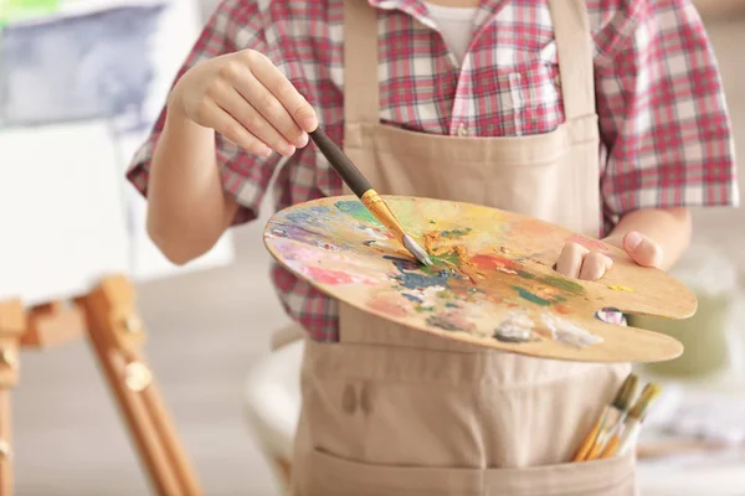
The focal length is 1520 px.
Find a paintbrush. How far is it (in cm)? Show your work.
Location: (366, 194)
Endpoints: (313, 132), (427, 264)
Size in pixels = sqrt((427 - 313)^2 + (264 - 132)^2) = 174 px
Physical size: about 15.4 cm
Distance from the camera = focal length * physical size / size in pixels = 1520 * 15.4 / 174 = 134.5 cm
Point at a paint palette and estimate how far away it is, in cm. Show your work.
Location: (477, 278)
Endpoints: (265, 233), (689, 315)
Size in pixels = sqrt((689 - 265)^2 + (315 - 233)^2) = 432 px
Physical size: about 37.5 cm
Distance from the camera = focal length * physical size / size in pixels = 1520 * 37.5 / 432 = 131.9 cm
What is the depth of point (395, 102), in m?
1.526
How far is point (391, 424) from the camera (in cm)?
152.9
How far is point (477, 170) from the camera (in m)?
1.513
